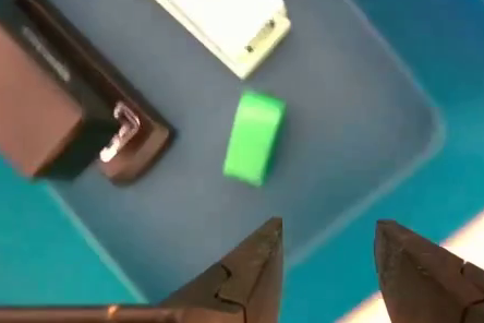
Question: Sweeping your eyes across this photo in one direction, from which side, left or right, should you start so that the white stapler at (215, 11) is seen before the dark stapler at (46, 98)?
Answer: right

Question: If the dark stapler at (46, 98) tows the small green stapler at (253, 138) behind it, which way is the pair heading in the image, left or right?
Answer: left

